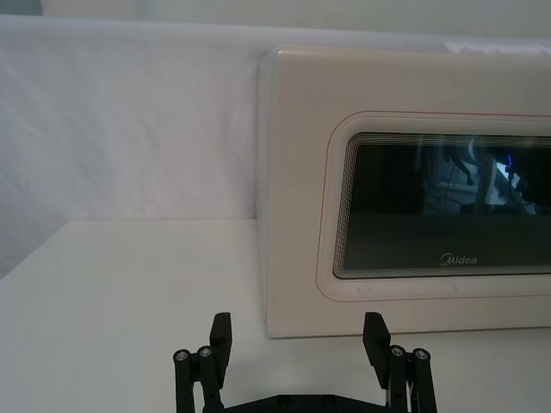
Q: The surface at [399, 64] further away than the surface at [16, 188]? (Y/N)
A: N
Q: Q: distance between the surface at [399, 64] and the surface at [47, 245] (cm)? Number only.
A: 49
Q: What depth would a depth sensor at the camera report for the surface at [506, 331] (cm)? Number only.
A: 34
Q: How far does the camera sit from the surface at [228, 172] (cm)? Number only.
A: 54
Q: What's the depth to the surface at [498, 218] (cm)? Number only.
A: 28
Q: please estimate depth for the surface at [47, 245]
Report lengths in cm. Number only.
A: 46
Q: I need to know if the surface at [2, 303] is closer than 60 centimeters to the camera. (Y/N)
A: Y
